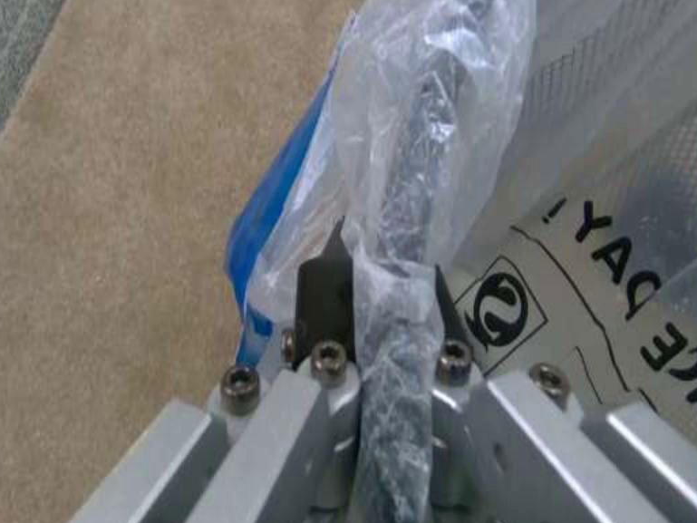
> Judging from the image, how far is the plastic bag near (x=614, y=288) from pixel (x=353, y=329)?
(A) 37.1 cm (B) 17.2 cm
(B)
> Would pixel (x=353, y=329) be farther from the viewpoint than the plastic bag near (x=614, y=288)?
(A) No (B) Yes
(A)
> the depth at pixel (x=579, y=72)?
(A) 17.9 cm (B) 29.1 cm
(A)
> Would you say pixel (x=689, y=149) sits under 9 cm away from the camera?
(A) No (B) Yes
(A)
